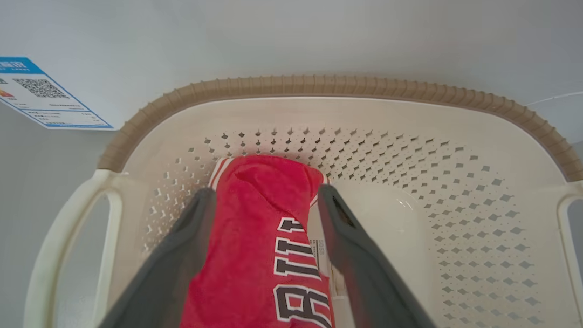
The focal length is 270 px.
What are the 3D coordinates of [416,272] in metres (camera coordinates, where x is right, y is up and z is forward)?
(0.102, -0.088, 0.226)

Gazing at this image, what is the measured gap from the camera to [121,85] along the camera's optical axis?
0.160 metres

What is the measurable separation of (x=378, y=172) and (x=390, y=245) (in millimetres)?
62

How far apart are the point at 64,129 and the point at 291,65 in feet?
0.715

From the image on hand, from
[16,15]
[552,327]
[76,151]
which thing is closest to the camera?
[16,15]

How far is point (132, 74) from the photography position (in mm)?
150

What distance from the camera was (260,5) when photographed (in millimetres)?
112

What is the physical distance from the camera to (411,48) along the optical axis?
150 millimetres

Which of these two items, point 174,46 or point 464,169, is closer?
point 174,46

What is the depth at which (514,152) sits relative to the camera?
0.159m

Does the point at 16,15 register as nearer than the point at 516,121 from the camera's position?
Yes

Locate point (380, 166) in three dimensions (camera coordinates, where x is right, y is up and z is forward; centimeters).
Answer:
(7.1, -0.2, 21.9)

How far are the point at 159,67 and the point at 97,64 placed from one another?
34mm

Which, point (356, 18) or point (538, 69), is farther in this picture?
point (538, 69)

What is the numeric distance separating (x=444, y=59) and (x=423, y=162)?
76 millimetres

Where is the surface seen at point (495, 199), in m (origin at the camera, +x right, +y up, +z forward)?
(0.130, -0.022, 0.175)

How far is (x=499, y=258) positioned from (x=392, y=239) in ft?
0.244

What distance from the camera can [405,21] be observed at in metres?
0.129

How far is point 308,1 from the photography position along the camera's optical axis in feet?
0.369

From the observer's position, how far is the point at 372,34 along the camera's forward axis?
0.445 feet

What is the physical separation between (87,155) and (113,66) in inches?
5.34

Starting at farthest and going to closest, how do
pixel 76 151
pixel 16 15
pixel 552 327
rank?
pixel 76 151
pixel 552 327
pixel 16 15

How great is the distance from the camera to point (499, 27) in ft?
0.446
